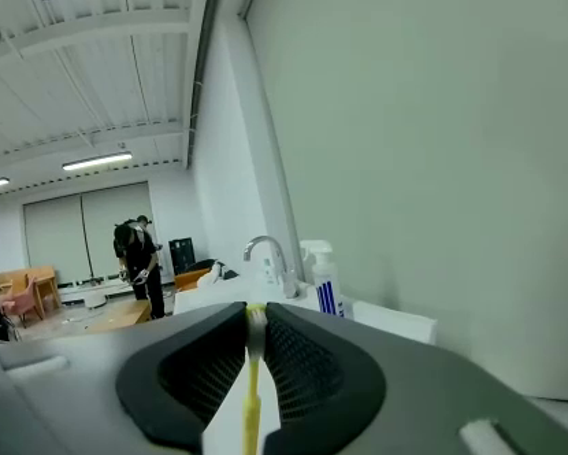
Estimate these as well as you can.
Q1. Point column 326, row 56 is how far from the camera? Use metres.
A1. ~0.64 metres

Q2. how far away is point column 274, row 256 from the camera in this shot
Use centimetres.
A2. ~106 centimetres

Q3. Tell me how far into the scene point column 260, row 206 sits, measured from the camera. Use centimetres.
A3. ~106 centimetres

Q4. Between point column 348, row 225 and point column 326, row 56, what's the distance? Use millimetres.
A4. ~659 millimetres

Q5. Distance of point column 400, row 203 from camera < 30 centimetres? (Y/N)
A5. N

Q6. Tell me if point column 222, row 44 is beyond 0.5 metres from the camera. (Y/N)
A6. Y

